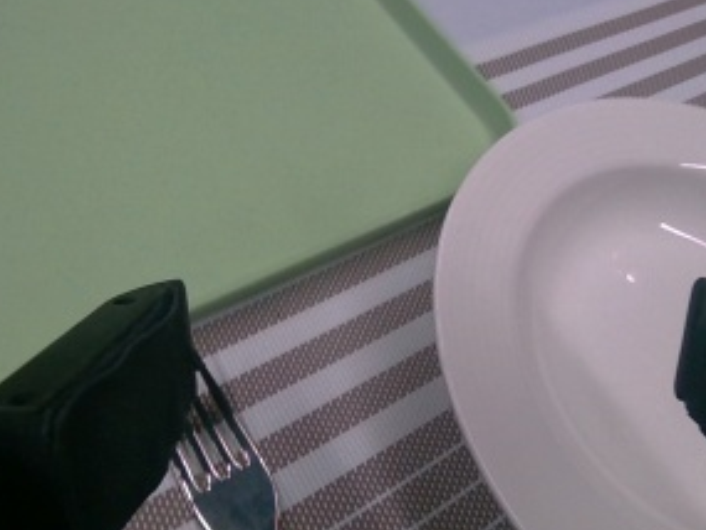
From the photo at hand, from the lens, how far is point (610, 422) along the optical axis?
18.3 centimetres

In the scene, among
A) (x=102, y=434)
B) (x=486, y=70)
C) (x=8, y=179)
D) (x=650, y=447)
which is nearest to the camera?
(x=102, y=434)

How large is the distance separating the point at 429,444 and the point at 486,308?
50mm

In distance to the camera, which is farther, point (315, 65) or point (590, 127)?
point (315, 65)

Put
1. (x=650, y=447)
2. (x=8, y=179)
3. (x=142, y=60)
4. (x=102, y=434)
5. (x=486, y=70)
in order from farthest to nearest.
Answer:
(x=486, y=70), (x=142, y=60), (x=8, y=179), (x=650, y=447), (x=102, y=434)

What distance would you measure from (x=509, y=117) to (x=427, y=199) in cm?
5.7

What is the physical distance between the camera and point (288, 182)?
0.225 m

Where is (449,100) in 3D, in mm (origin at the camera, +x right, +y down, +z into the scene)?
(47, -80, 258)

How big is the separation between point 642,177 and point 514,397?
0.120 m

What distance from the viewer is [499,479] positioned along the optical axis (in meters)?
0.140

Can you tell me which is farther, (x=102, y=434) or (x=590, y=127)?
(x=590, y=127)

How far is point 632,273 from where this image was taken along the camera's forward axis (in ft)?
0.699

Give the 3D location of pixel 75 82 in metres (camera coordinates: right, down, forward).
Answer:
(-0.119, -0.079, 0.239)

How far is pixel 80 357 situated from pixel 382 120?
20.1 cm

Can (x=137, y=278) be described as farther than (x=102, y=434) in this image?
Yes

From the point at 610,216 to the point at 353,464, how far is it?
14.2cm

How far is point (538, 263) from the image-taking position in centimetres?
19.7

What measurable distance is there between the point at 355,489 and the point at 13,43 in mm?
239

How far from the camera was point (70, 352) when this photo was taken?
7.1 cm

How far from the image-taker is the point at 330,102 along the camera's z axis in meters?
0.250

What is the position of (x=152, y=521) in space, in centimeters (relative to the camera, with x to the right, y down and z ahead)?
(-5.7, 7.4, 15.8)

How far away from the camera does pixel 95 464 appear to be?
0.066 metres

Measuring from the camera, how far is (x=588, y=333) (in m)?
0.199
